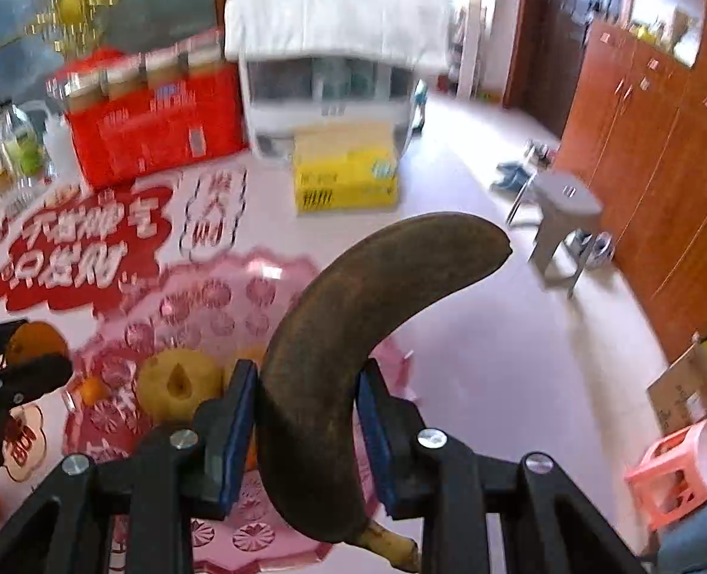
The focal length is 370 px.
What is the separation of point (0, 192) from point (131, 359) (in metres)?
0.543

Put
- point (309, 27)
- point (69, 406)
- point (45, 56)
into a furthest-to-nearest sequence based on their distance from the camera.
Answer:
point (45, 56)
point (309, 27)
point (69, 406)

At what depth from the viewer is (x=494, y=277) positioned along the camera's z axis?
1.376 feet

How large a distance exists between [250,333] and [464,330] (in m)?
0.215

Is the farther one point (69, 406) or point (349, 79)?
point (349, 79)

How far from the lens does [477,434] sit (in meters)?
0.299

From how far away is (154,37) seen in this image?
0.496 meters

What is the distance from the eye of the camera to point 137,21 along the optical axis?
1.507 feet

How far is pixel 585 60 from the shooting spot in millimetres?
1374

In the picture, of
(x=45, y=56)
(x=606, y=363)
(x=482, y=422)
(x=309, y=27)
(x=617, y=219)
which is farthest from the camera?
(x=617, y=219)

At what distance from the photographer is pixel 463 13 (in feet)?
7.322

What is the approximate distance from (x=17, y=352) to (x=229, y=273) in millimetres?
214

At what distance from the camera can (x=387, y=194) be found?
1.524ft

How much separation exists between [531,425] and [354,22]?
48.9 centimetres

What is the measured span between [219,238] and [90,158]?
0.944ft

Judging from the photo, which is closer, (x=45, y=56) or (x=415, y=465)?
(x=415, y=465)

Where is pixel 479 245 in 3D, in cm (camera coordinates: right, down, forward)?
(4.3, -1.4, 11.8)

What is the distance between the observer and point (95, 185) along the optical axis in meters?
0.488

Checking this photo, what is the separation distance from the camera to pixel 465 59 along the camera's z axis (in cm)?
250.8

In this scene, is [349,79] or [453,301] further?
[349,79]

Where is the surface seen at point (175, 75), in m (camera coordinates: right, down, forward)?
(-0.260, -0.322, 0.440)

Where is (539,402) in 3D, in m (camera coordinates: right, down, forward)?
(0.186, 0.114, 0.319)

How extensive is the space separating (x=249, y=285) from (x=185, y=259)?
139 millimetres
